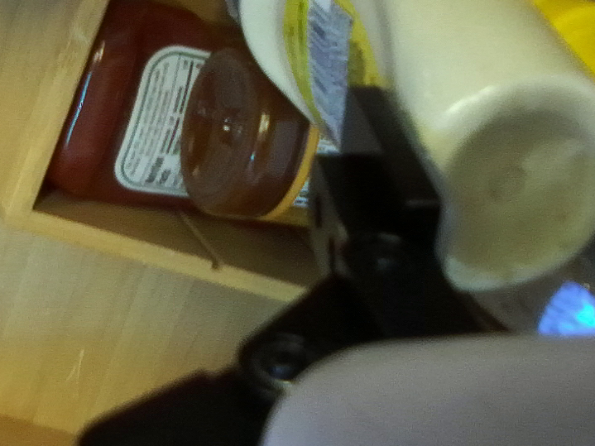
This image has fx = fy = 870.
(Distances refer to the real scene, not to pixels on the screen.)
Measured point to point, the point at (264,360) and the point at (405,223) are 3.4 centimeters apart.
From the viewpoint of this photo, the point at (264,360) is 11.3 centimeters away.
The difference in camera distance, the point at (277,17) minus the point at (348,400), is 12.4 centimeters.
